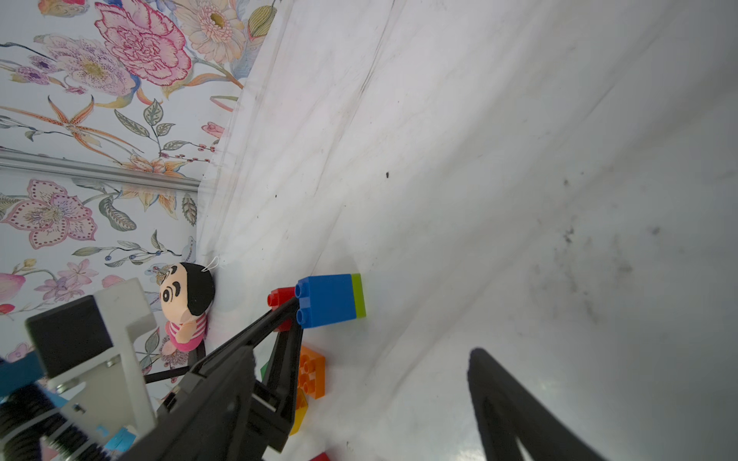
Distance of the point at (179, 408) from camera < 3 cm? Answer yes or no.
no

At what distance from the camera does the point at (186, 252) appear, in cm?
79.9 cm, roughly.

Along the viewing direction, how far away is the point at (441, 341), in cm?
15.0 cm or so.

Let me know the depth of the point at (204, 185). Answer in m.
Estimated at 0.721 m.

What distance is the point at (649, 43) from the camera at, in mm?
96 mm from the camera.

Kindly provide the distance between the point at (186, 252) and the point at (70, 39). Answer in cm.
About 53.0 cm.

